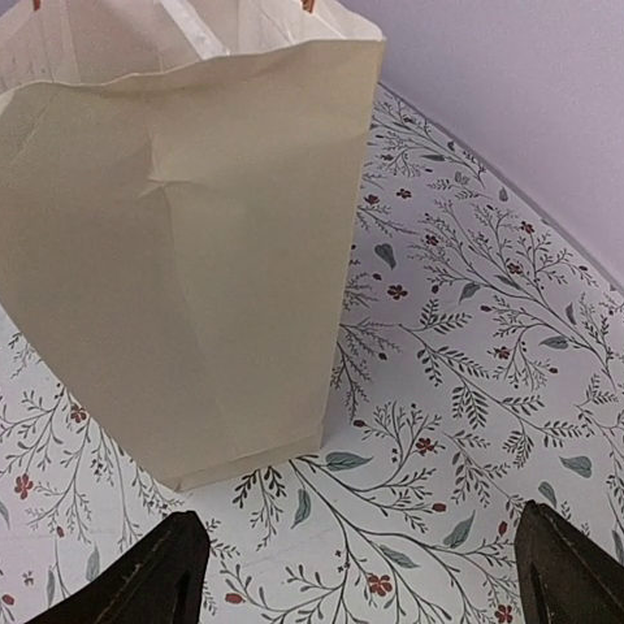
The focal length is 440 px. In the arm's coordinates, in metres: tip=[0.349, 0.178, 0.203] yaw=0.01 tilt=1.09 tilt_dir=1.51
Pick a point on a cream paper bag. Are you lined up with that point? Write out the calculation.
Cream paper bag: at (150, 163)
Spot straight below the gripper: (318, 574)
Error right in the picture ≈ -0.055 m
Error up in the picture ≈ 0.071 m
Picture right, in the arm's axes = (cos(yaw), sin(yaw)) = (cos(0.01), sin(0.01)) = (1.000, 0.010)
Picture up, in the arm's axes = (-sin(yaw), cos(yaw)) = (-0.010, 1.000)
Move = error right × picture right + error up × picture up = -0.055 × (1.000, 0.010) + 0.071 × (-0.010, 1.000) = (-0.056, 0.070) m
Goal = tip + move = (0.349, 0.178) + (-0.056, 0.070) = (0.293, 0.248) m
Distance to move = √((-0.056)² + 0.070²) = 0.090 m
Lined up (within 0.02 m)? 0.090 ≥ 0.02, so no
